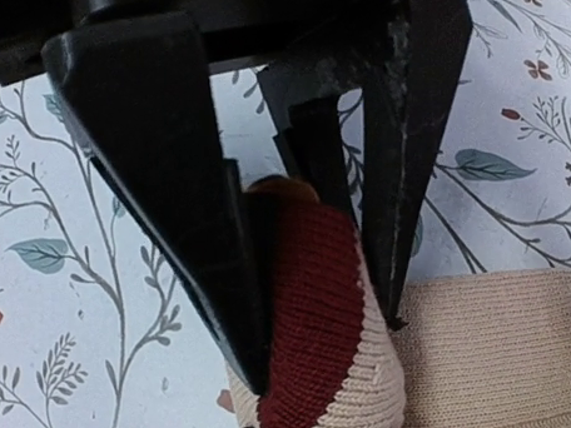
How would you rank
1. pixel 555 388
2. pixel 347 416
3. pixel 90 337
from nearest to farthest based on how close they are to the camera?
pixel 347 416
pixel 555 388
pixel 90 337

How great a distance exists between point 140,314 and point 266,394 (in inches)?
2.73

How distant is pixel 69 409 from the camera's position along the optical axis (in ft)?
0.402

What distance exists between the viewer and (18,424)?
4.76 inches

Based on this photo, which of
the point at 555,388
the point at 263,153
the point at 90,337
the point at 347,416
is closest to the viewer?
the point at 347,416

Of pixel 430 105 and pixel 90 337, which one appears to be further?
pixel 90 337

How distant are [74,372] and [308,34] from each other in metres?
0.129

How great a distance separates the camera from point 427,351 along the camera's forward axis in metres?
0.113

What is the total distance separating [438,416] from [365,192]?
6.4cm

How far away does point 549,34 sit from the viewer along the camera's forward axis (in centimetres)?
17.5

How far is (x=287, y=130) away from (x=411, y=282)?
59 mm

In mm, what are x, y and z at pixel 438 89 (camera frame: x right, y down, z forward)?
(29, -24, 77)

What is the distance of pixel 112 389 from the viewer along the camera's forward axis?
0.125 meters

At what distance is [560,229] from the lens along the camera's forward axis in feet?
0.428

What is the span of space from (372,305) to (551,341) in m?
0.065

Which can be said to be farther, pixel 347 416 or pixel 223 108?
pixel 223 108

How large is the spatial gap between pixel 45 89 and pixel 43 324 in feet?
0.418

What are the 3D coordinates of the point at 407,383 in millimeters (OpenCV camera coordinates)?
(33, 47, 108)

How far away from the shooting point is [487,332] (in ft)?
0.366

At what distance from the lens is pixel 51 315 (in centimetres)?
13.9

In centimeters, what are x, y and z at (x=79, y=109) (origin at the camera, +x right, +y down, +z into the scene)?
(-2.6, -1.3, 4.8)

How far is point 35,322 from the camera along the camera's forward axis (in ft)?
0.454

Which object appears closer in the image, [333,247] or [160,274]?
[333,247]
